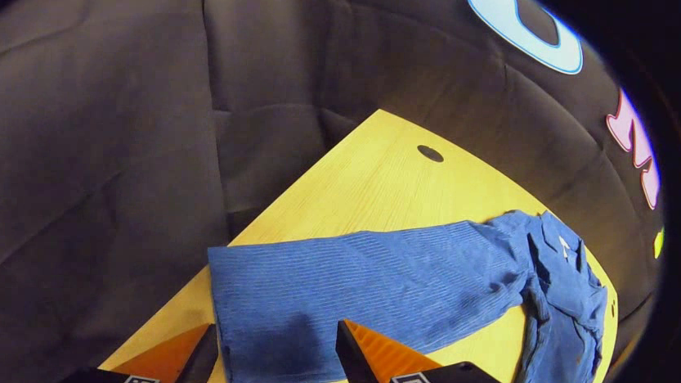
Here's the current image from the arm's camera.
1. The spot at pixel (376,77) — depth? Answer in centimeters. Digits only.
50.8
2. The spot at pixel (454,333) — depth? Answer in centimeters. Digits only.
18.1
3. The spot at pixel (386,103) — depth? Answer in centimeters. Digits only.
54.3
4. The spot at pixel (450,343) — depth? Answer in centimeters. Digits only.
17.8
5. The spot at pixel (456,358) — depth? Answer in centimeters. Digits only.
17.2
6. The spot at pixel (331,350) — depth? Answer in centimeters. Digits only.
15.0
